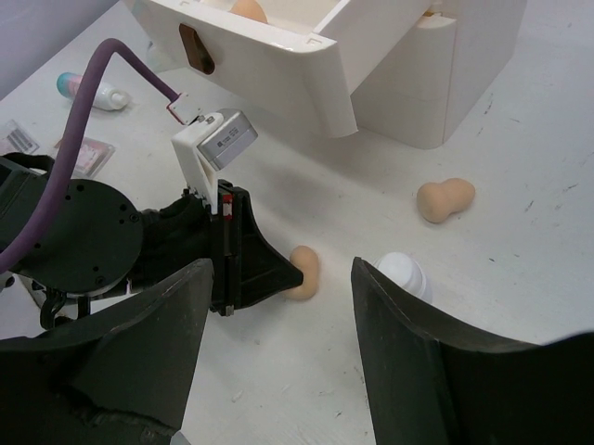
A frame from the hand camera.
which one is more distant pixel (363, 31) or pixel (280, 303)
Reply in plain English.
It would be pixel (280, 303).

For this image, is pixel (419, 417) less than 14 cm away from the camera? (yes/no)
yes

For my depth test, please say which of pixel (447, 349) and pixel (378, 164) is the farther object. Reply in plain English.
pixel (378, 164)

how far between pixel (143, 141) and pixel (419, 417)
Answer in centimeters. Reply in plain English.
56.8 cm

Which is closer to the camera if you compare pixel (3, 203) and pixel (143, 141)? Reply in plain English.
Pixel (3, 203) is the nearer one.

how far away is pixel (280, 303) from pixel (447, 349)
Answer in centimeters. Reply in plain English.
Somewhere around 31.7 cm.

